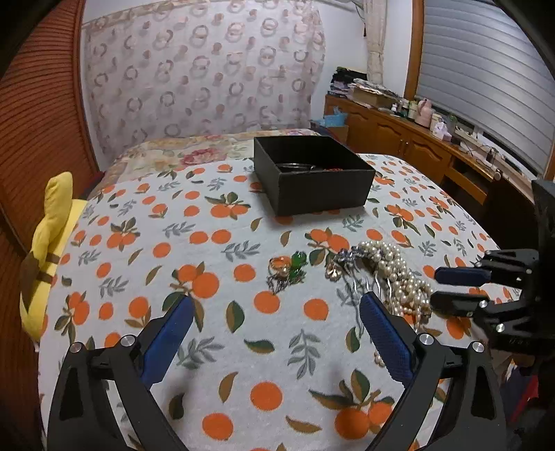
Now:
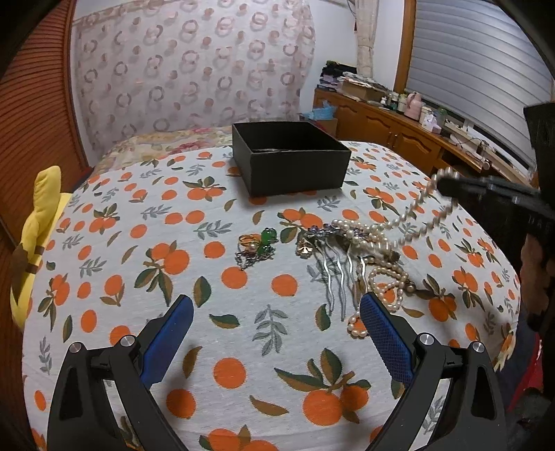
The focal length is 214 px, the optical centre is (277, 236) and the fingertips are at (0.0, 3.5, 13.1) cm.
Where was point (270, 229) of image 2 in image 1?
[301, 253]
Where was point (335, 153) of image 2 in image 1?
[361, 173]
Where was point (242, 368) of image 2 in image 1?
[278, 391]
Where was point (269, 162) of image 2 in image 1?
[297, 182]
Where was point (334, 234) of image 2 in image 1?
[362, 257]
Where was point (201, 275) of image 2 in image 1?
[232, 299]
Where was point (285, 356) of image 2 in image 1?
[318, 378]
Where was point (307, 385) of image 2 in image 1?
[339, 404]
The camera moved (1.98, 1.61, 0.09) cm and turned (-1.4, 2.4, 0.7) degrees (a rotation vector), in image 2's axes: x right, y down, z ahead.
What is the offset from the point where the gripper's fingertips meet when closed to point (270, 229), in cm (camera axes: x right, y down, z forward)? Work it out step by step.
Same point in image 1: (301, 253)
Lens distortion: small
Without the rotation = (301, 253) rotated by (1.4, -2.4, -0.7) degrees = (292, 247)
Parallax in x = 292 - 270 = 22 px
Pixels from centre = 292 - 277 = 15 px
Depth = (focal length * move right - pixels from centre * move ahead) / parallax = (214 * 1.98 - 15 * 0.09) / 22 = (423.72 - 1.35) / 22 = 422.37 / 22 = 19.2 cm
Right of the camera = (x - centre x) * depth / focal length = (270 - 277) * 19.2 / 214 = -0.6 cm
Down from the camera = (y - centre y) * depth / focal length = (229 - 236) * 19.2 / 214 = -0.6 cm
From the fingertips = (right, down, depth) - fingertips = (-0.6, -0.6, 19.2) - (0.0, 3.5, 13.1) = (-0.6, -4.1, 6.1) cm
Would closing now pinch that exact spot? no
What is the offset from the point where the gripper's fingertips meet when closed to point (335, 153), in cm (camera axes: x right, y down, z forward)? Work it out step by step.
Same point in image 1: (361, 173)
Lens distortion: too large to triangulate
Depth ~ 23.4 cm
Right of the camera ~ 7.0 cm
Down from the camera ~ -9.8 cm
From the fingertips = (right, down, depth) - fingertips = (7.0, -9.8, 23.4) - (0.0, 3.5, 13.1) = (7.0, -13.3, 10.3) cm
Would closing now pinch that exact spot? no
